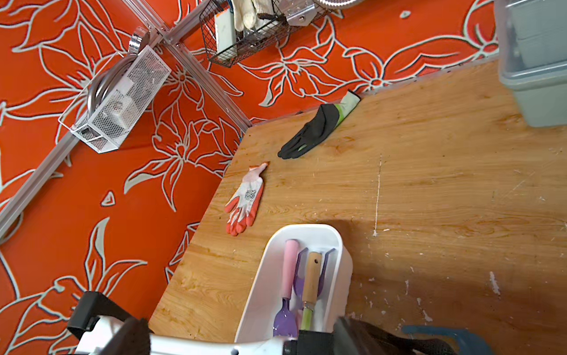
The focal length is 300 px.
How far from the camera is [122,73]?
0.670 metres

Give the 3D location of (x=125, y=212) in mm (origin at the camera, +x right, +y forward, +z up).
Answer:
(-442, 788, -89)

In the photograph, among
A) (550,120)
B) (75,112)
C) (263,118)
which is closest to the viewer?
(550,120)

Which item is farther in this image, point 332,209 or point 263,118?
point 263,118

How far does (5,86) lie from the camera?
59.2 centimetres

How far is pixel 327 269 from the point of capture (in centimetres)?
54.2

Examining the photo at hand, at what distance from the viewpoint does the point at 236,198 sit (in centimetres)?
84.0

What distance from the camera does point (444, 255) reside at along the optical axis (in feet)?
1.535

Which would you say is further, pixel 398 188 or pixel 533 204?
pixel 398 188

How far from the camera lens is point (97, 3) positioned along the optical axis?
75.0 cm

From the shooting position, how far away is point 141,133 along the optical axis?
0.830 m

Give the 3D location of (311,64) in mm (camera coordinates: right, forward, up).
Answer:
(70, 815, 285)

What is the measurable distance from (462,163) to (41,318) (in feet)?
2.982

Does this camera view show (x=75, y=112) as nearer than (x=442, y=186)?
No

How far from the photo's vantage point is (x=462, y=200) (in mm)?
498

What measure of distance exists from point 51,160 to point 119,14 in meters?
0.433

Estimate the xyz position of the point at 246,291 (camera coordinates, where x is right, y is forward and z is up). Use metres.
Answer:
(-0.083, 0.644, -0.226)

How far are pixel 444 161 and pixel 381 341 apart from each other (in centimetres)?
43.0

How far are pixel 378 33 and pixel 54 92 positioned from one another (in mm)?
779

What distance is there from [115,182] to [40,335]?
36.5 cm

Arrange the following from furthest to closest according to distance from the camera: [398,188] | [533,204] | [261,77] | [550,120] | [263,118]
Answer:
[263,118] > [261,77] > [398,188] > [550,120] > [533,204]

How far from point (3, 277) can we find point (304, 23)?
776mm

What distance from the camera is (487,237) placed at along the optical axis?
0.451 meters
